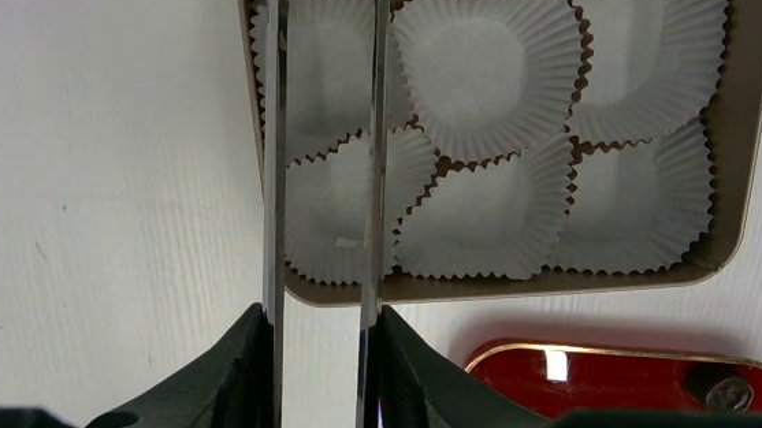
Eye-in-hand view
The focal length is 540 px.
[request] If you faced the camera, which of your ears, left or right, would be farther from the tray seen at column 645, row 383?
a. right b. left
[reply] a. right
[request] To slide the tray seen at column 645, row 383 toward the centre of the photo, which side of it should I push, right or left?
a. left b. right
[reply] b. right
